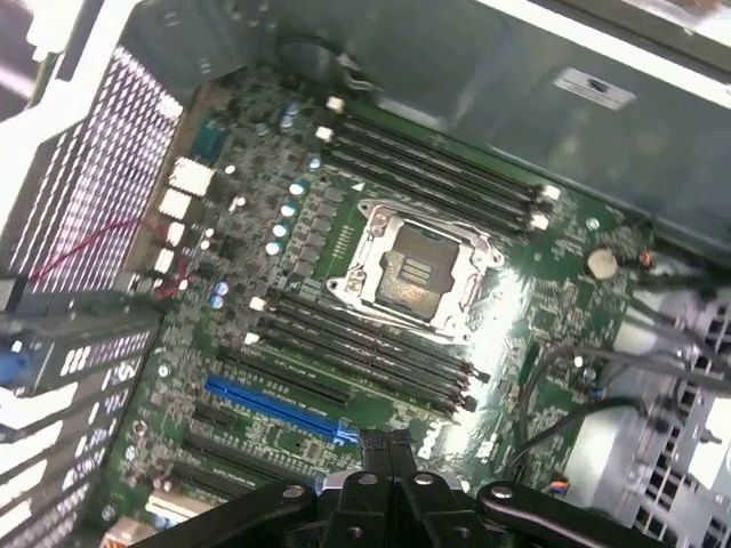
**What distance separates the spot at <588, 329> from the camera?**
I'd estimate 30.7 centimetres.

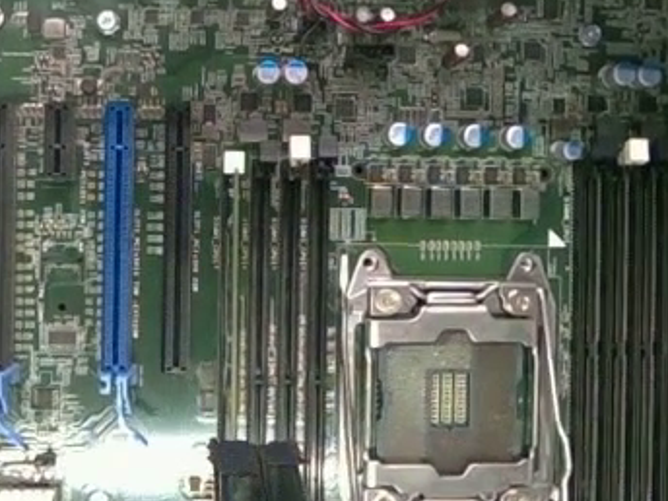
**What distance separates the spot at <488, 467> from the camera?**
I'd estimate 28.8 centimetres.

